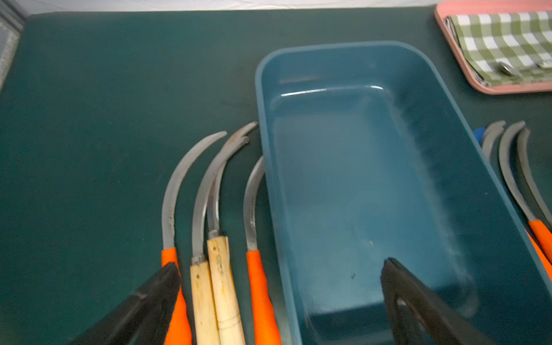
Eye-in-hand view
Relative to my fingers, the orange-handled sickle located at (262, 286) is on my left.
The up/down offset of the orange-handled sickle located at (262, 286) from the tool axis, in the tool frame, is 13 cm down.
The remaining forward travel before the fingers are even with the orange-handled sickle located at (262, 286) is 8 cm.
